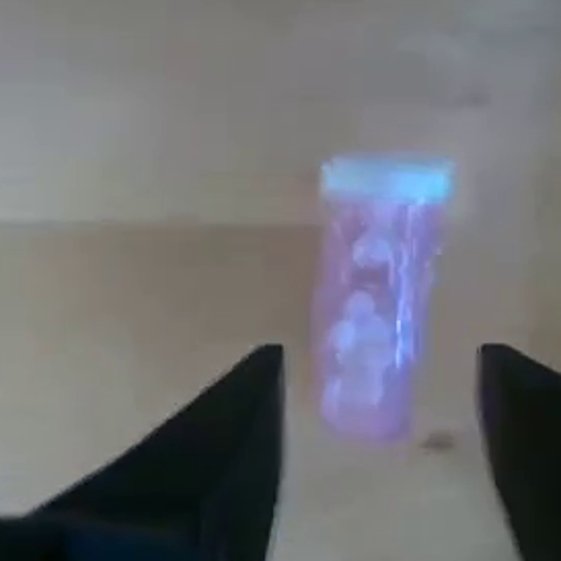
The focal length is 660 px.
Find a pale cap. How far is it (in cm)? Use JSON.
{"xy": [387, 179], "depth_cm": 15.1}
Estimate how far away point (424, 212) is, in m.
0.152
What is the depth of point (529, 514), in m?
0.090
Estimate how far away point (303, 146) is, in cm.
14.9
